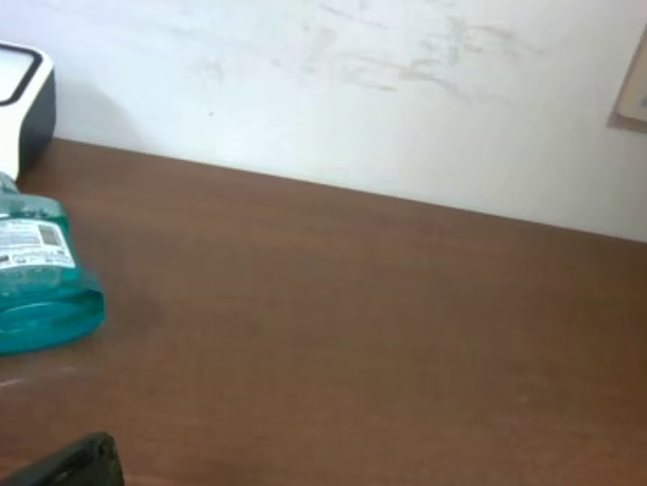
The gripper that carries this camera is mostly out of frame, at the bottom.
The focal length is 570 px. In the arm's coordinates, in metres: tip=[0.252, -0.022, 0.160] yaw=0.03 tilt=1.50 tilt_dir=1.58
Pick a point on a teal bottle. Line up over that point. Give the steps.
Teal bottle: at (21, 300)
Going straight down, the gripper lands: below the picture
Error right in the picture ≈ -0.179 m
Error up in the picture ≈ 0.191 m
Picture right, in the arm's axes = (cos(yaw), sin(yaw)) = (cos(0.03), sin(0.03)) = (1.000, 0.030)
Picture up, in the arm's axes = (-sin(yaw), cos(yaw)) = (-0.030, 1.000)
Move = error right × picture right + error up × picture up = -0.179 × (1.000, 0.030) + 0.191 × (-0.030, 1.000) = (-0.185, 0.186) m
New position = tip + move = (0.252, -0.022) + (-0.185, 0.186) = (0.067, 0.164) m
Distance to move = √((-0.185)² + 0.186²) = 0.262 m
Lined up already (within 0.02 m)? 0.262 ≥ 0.02, so no
